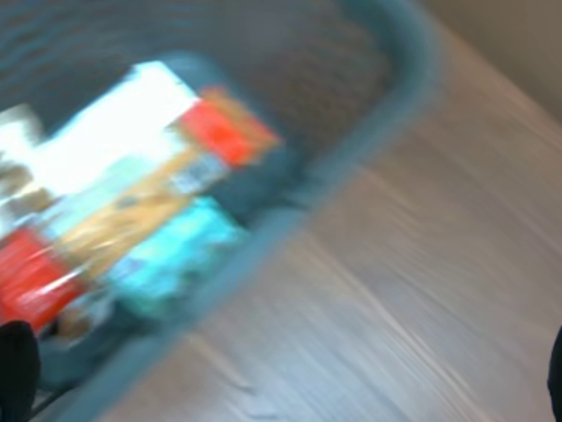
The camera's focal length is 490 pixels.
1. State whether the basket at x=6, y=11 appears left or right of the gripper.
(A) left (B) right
A
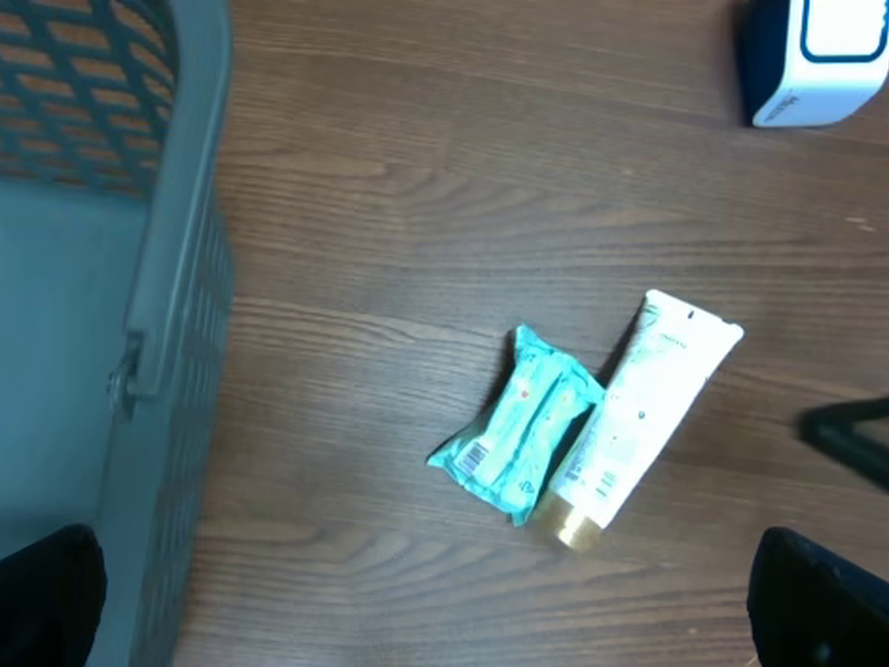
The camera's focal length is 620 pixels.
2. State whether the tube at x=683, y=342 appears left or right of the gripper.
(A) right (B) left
A
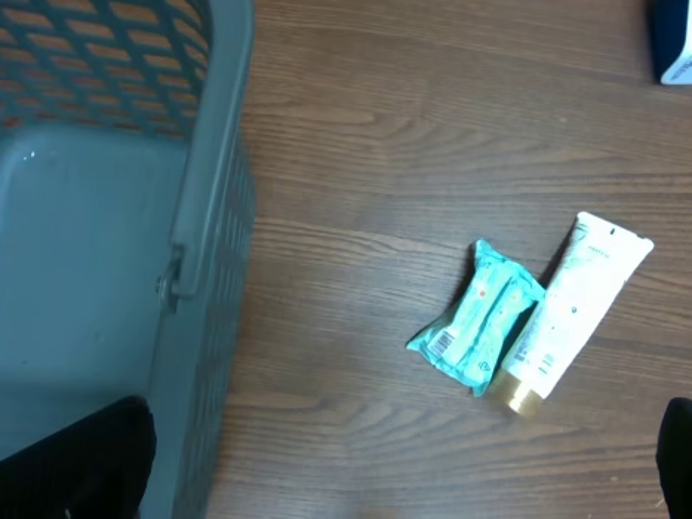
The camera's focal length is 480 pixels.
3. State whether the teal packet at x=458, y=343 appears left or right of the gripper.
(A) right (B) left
A
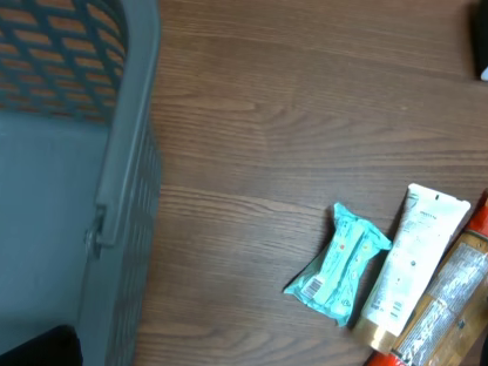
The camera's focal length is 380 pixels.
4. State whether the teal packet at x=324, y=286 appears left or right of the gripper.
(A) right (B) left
A
